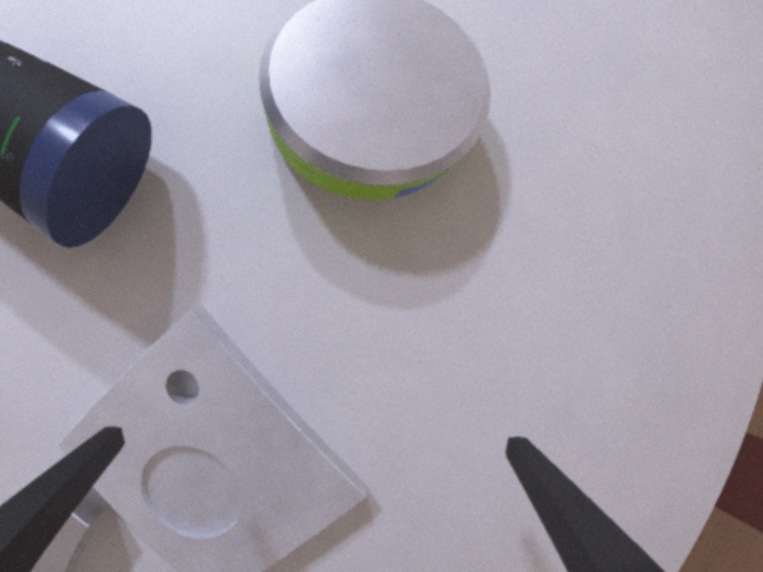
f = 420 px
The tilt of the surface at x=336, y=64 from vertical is 90°.
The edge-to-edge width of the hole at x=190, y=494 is 0.04 metres.
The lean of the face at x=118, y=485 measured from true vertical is 90°.
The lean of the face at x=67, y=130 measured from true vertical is 73°.
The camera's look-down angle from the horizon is 81°.
